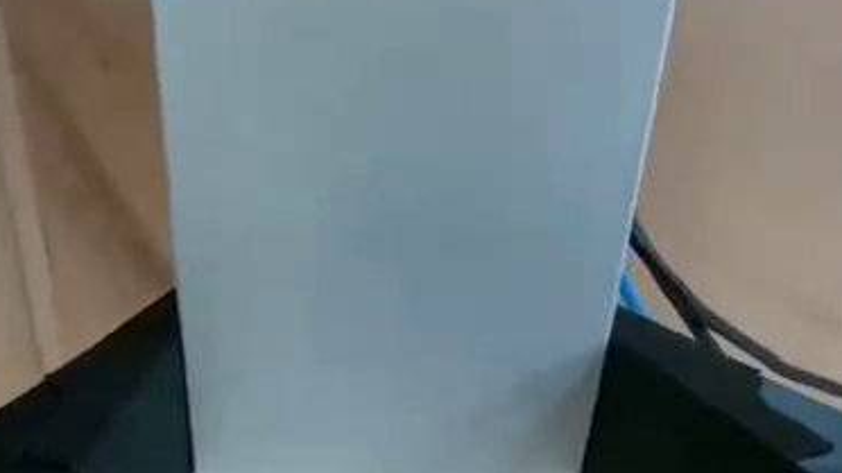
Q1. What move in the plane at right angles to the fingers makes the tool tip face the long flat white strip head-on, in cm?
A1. 0.3 cm left and 1.9 cm up

